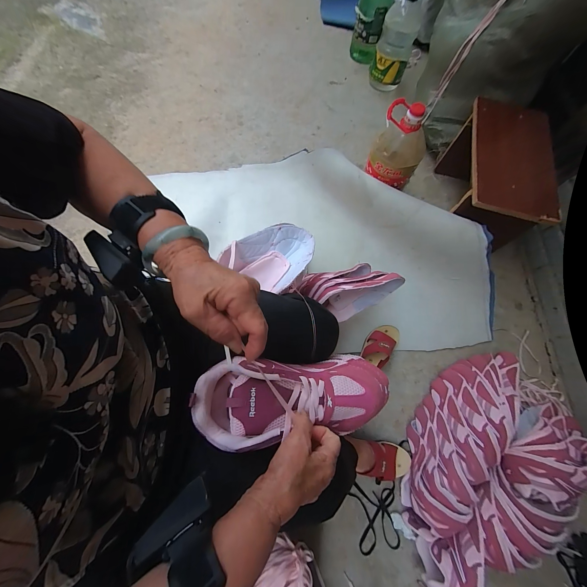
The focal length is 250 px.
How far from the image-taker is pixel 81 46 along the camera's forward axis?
1211 millimetres

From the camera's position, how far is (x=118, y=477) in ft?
0.79

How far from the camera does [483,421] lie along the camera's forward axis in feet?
1.98

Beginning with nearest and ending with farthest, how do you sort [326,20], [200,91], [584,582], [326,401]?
[326,401] → [584,582] → [200,91] → [326,20]

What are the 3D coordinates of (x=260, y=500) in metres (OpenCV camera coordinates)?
(-0.030, 0.187, 0.222)

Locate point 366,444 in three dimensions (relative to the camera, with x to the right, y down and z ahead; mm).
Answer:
(193, 400, 654)

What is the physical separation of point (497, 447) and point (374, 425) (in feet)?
0.93

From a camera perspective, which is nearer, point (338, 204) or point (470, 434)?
point (470, 434)

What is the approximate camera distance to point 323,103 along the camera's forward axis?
1169mm

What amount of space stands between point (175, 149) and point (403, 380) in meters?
1.27

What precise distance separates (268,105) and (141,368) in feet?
4.32

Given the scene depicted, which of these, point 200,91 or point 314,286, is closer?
point 314,286

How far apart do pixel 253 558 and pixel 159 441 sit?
0.484 feet

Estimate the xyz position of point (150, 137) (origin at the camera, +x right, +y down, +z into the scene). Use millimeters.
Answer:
(-640, -697, 1100)

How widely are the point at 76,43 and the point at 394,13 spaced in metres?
1.50

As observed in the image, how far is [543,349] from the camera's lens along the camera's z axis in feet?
2.70

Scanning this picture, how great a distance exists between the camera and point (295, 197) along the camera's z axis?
941 millimetres

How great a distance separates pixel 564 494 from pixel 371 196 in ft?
2.81

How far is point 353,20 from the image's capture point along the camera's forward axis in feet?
4.43

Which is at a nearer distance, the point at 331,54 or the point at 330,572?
the point at 330,572

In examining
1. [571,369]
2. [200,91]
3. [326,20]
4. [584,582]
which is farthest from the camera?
[326,20]

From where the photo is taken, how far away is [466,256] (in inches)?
30.28

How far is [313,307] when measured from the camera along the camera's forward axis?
404 mm
